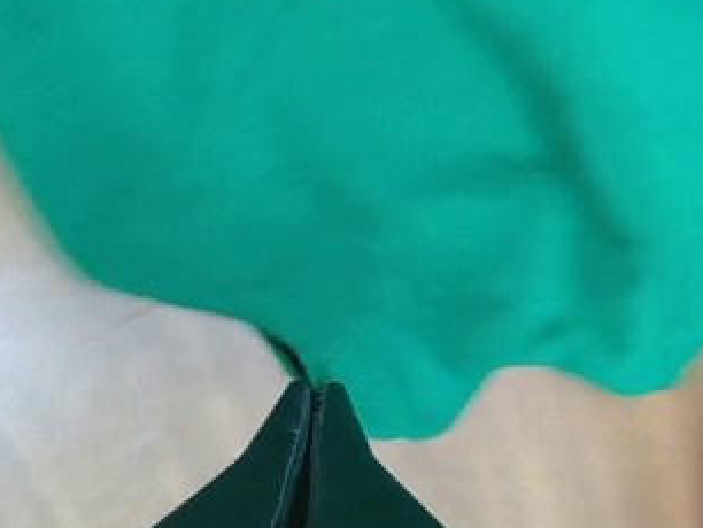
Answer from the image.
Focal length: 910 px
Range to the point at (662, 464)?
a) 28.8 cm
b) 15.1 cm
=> a
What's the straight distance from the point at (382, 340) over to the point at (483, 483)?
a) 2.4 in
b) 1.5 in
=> a
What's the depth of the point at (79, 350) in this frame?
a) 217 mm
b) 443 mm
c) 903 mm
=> a
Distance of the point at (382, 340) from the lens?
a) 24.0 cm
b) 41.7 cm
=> a
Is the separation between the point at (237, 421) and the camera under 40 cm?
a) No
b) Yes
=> b
